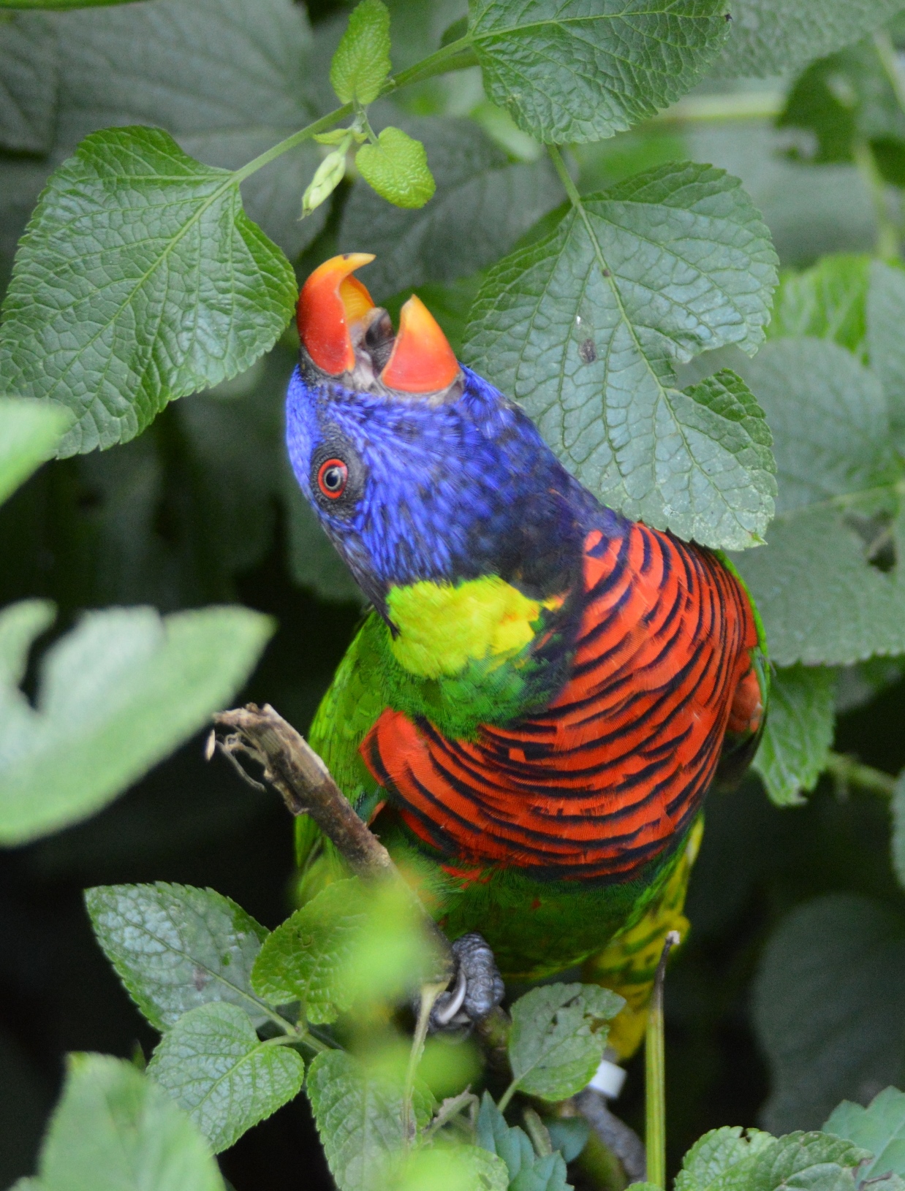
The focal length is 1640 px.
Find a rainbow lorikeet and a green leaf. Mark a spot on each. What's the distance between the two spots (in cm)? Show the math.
Rainbow lorikeet: at (513, 659), depth ≈ 31.9 cm
Green leaf: at (635, 345), depth ≈ 30.8 cm
Offset in the image plane ≈ 6.3 cm
Depth offset = 31.9 − 30.8 = 1.1 cm
Total distance = √(offset in the image plane² + depth offset²) = √(6.3² + 1.1²) = 6.4 cm
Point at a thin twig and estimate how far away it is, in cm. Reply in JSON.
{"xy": [333, 824], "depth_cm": 26.9}
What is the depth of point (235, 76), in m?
0.372
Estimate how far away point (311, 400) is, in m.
0.327
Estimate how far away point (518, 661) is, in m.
0.319
